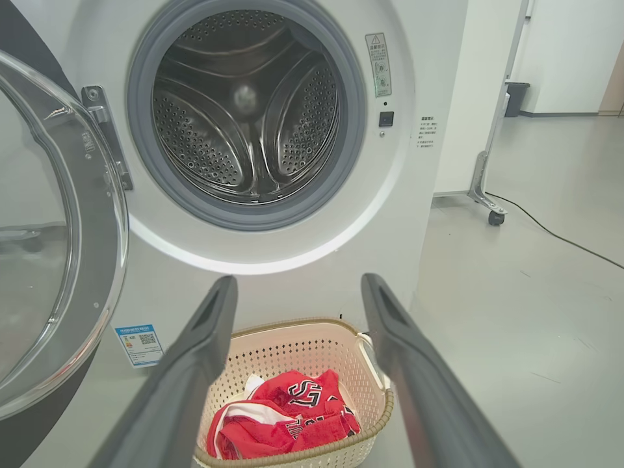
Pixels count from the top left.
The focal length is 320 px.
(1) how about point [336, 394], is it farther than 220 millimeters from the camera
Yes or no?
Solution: yes
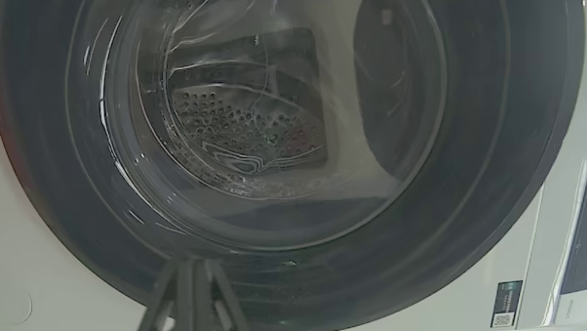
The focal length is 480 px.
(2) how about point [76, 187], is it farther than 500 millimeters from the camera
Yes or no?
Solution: no
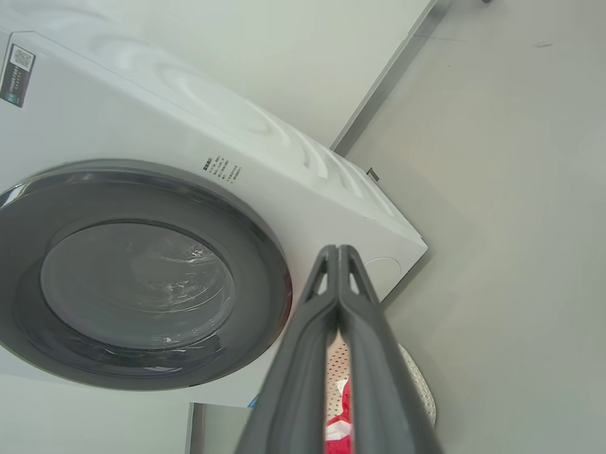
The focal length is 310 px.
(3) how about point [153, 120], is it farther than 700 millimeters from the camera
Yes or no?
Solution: no
